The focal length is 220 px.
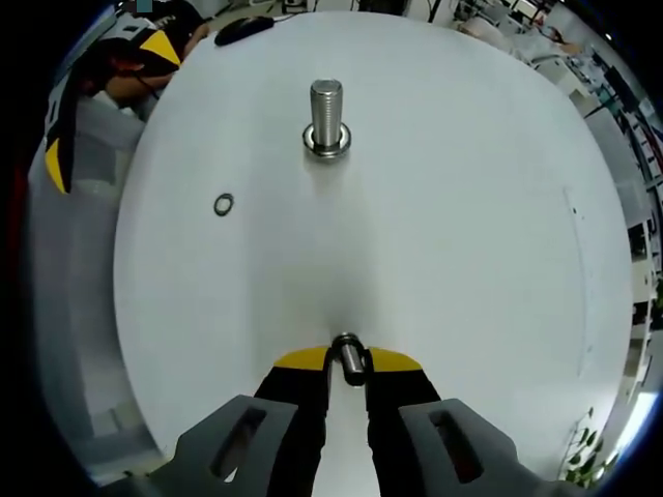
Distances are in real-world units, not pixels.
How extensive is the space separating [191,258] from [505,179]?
29.9 centimetres

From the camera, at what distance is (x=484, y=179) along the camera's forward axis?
16.7 cm

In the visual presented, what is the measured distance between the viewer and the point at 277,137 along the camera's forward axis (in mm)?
165

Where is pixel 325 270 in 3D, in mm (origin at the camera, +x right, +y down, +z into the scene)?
(-9, 12, 147)

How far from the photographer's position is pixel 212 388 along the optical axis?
0.419ft

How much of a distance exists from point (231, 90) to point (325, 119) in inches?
6.53

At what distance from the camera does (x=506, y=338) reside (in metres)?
0.14

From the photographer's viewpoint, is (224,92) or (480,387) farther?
(224,92)

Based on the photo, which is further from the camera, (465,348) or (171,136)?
(171,136)

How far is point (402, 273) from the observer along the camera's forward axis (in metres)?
0.15

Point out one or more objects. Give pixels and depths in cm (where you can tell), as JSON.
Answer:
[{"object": "large washer", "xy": [326, 141], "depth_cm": 14.0}, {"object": "small bolt", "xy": [347, 355]}, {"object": "large bolt", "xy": [327, 112], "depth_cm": 11.3}, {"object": "small washer", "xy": [223, 204], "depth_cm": 15.3}]

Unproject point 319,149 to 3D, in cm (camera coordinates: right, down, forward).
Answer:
(-1.4, -7.5, 14.6)

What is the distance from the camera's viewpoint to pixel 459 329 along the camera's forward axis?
0.468 feet

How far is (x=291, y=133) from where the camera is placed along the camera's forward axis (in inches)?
6.55

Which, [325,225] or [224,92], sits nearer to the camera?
[325,225]

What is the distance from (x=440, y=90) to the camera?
188 mm

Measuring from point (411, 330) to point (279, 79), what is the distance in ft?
0.91

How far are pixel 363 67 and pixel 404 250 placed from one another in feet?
0.72
